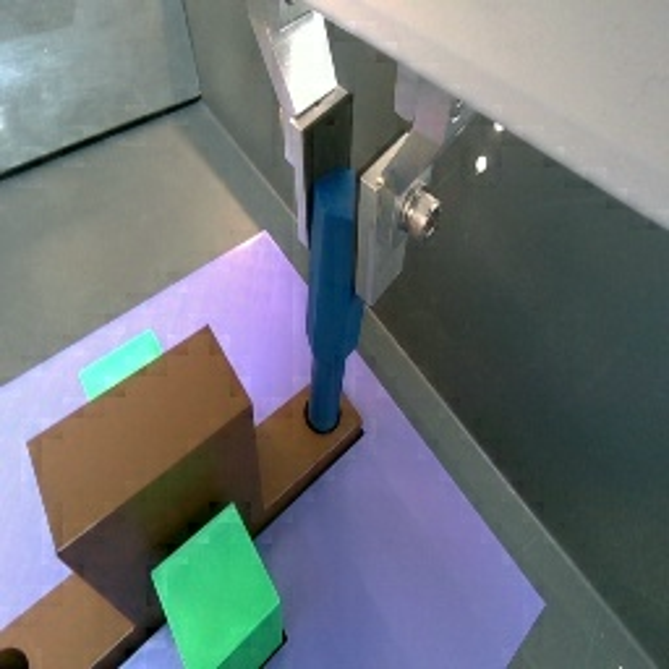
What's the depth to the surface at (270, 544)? Maybe 18.6 cm.
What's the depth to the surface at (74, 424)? Maybe 12.2 cm.
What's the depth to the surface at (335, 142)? Maybe 14.0 cm.
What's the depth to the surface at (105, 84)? Maybe 40.9 cm.
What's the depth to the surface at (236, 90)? Maybe 40.3 cm.
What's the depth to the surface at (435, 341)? Maybe 29.0 cm.
